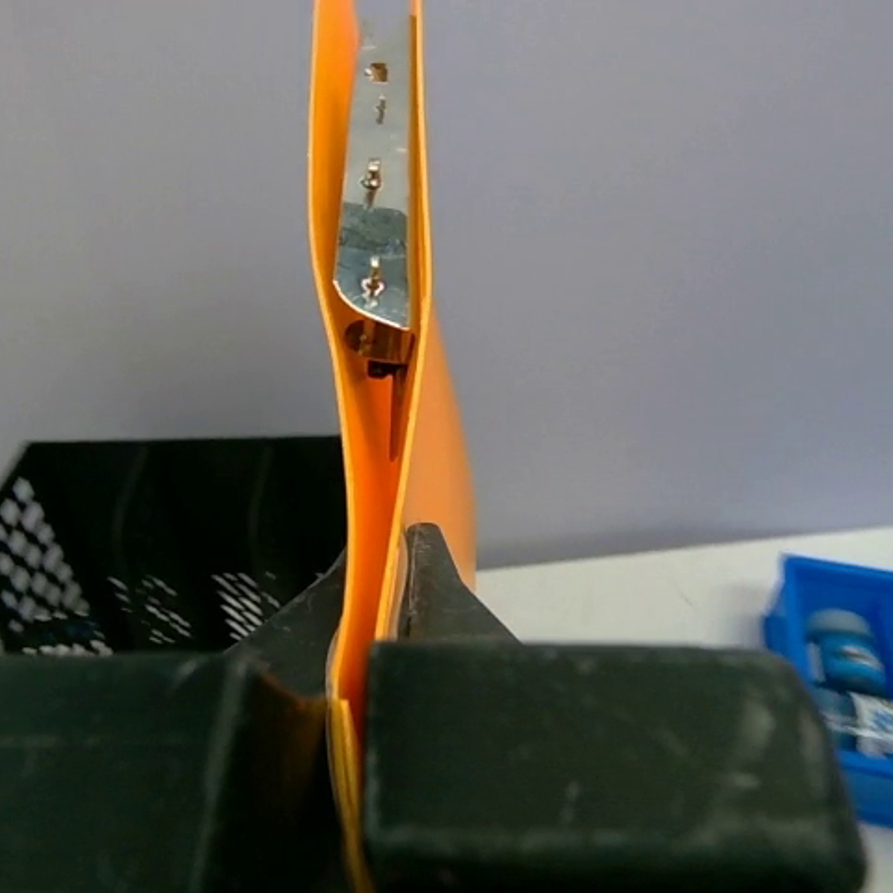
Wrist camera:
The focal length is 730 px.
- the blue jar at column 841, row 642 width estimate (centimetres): 5.4
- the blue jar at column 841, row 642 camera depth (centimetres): 60.2
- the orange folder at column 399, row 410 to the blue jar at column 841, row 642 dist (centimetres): 61.5
